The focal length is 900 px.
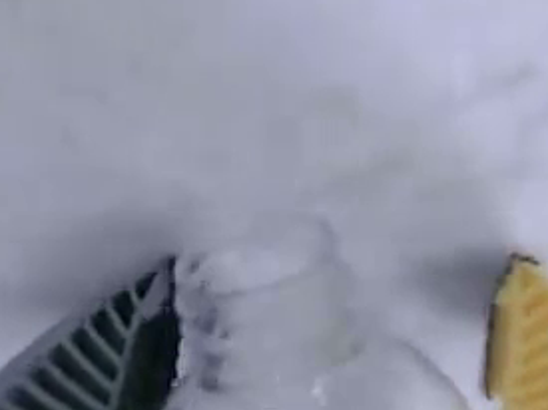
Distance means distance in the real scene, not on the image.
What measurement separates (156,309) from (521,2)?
0.062m

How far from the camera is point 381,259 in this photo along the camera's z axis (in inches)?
5.00

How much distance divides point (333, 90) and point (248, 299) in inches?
1.16

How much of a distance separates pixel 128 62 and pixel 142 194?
0.018m

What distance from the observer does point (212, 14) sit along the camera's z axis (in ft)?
0.367

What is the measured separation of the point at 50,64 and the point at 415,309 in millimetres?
61

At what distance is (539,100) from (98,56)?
59 millimetres

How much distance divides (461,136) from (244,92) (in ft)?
0.100

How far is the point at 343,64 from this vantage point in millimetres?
116

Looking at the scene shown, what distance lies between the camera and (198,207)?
0.396 feet

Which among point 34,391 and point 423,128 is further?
point 423,128

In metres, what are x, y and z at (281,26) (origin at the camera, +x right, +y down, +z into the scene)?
(0.001, -0.023, 0.114)

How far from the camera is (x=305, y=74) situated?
11.6 centimetres

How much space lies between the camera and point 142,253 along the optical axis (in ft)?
0.400

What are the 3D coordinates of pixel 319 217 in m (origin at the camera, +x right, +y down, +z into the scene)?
(0.006, 0.002, 0.124)

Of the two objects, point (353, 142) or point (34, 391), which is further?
point (353, 142)

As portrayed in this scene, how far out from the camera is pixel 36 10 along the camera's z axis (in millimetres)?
109

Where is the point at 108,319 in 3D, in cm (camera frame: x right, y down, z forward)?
(-2.1, 1.5, 11.6)

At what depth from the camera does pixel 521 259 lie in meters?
0.127

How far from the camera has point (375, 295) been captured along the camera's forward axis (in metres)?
0.129
